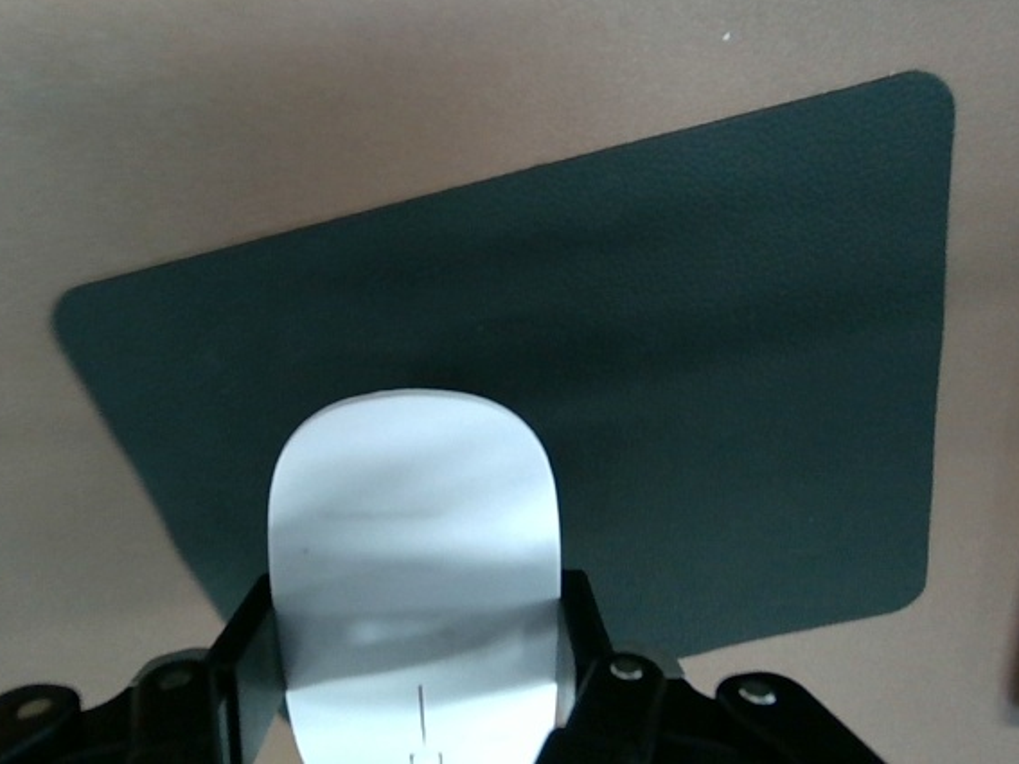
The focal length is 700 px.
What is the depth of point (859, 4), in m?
0.138
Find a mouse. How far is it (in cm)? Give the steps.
Position in the image: (416, 531)
Edges: (270, 576), (559, 576)
Span in pixels = 559 − 270 = 289 px
Actual span ≈ 5.9 cm
Depth = focal length × actual span / span in pixels = 700 × 5.9 / 289 = 14.3 cm
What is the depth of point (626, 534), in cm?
19.6
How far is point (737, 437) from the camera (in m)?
0.183
